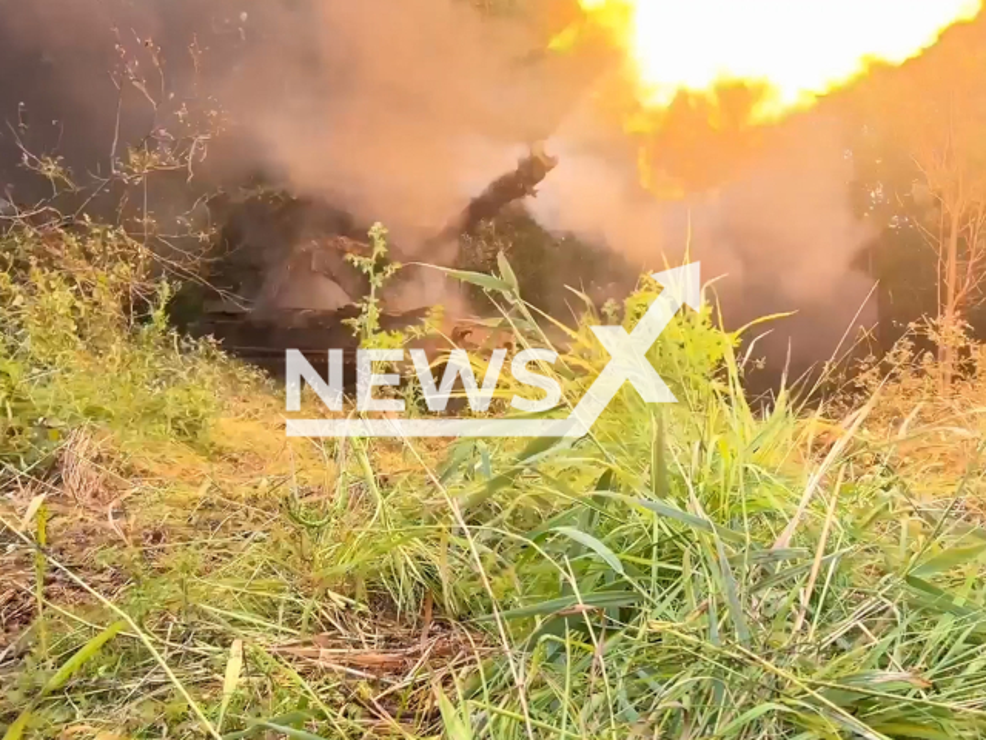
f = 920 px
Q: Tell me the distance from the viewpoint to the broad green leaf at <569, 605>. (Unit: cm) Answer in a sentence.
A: From the viewpoint of this photo, the broad green leaf at <569, 605> is 119.7 cm away.
